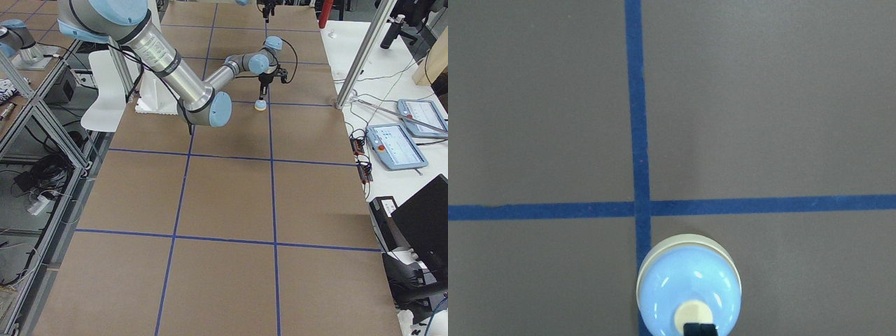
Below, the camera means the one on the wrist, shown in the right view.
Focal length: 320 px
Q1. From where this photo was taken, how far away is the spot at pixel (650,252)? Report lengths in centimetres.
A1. 20.6 cm

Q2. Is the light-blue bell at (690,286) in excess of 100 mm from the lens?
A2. yes

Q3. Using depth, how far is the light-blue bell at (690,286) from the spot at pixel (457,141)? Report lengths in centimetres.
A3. 16.8 cm

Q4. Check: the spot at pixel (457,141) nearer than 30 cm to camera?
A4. yes

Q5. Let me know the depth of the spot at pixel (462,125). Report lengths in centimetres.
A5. 20.1 cm

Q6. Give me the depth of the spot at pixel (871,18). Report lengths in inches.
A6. 7.9 in

